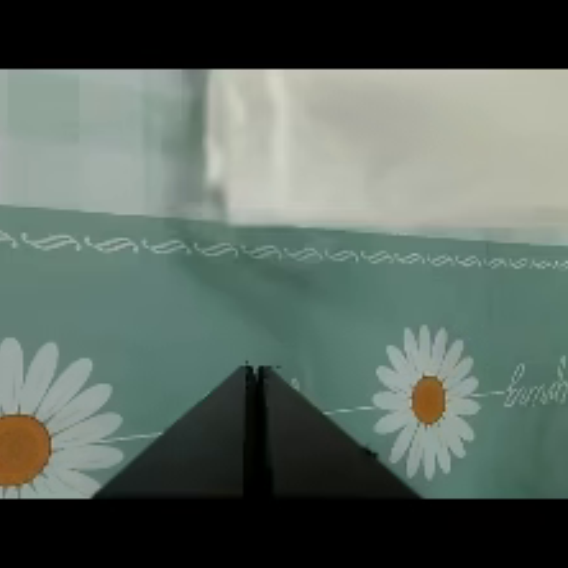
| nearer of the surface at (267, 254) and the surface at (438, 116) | The surface at (267, 254) |
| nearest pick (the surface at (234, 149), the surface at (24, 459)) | The surface at (24, 459) |
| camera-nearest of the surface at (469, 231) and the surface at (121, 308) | The surface at (121, 308) |
